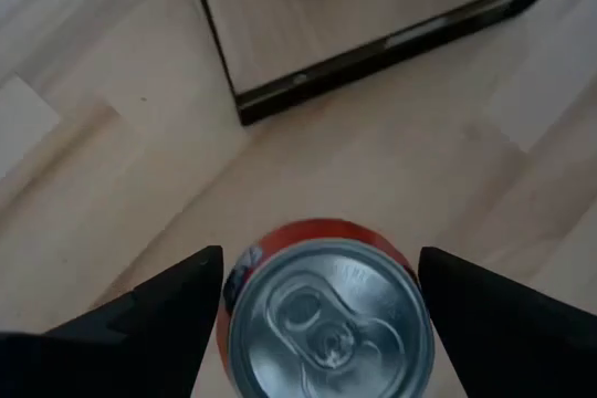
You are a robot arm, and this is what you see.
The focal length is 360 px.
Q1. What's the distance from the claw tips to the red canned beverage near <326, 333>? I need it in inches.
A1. 0.8 in

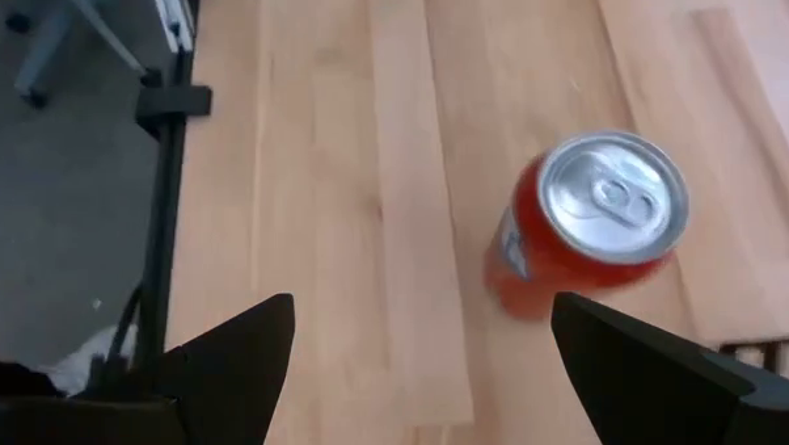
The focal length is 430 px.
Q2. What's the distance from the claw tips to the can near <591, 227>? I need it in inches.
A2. 3.3 in

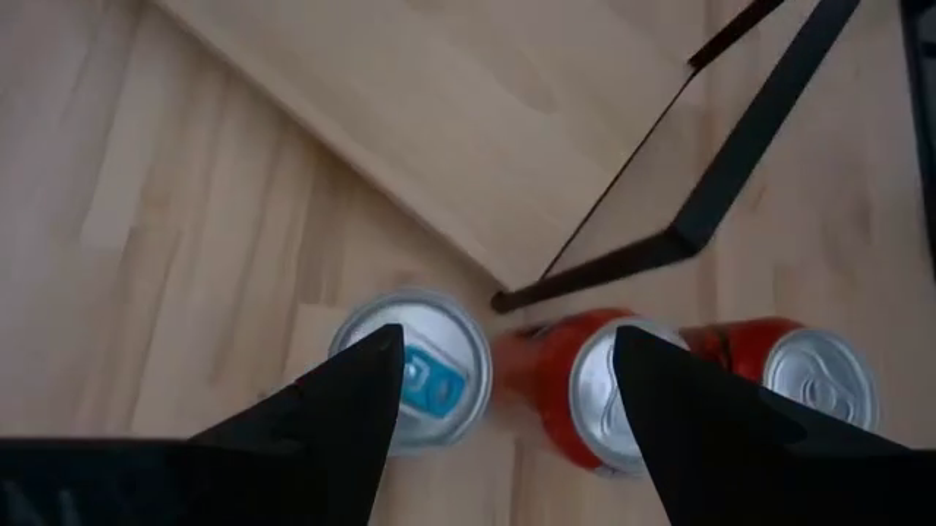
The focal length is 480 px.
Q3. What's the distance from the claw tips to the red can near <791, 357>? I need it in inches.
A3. 5.0 in

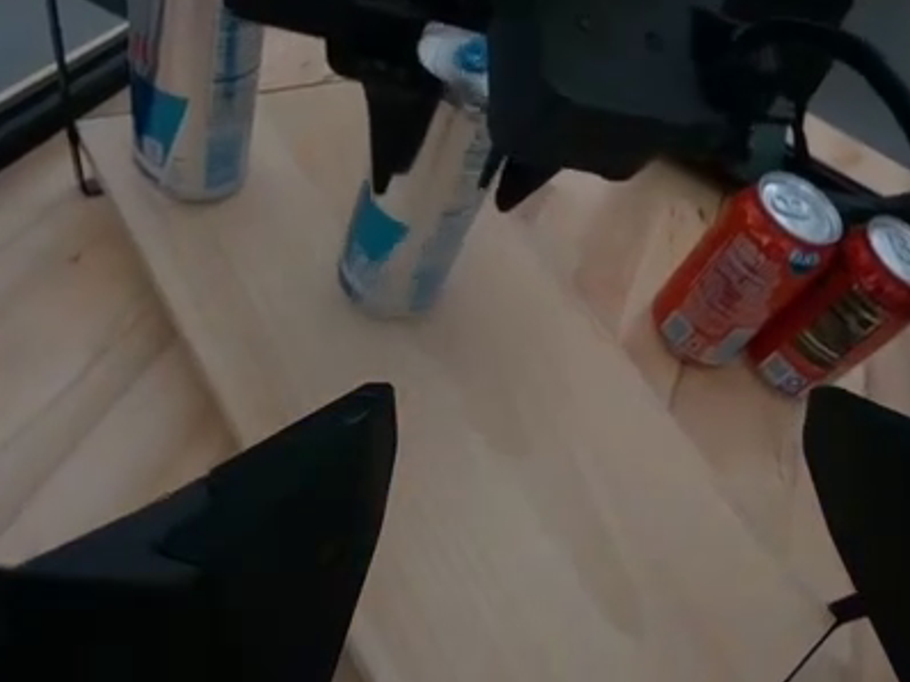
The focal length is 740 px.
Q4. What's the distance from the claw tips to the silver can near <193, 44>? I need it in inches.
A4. 10.5 in

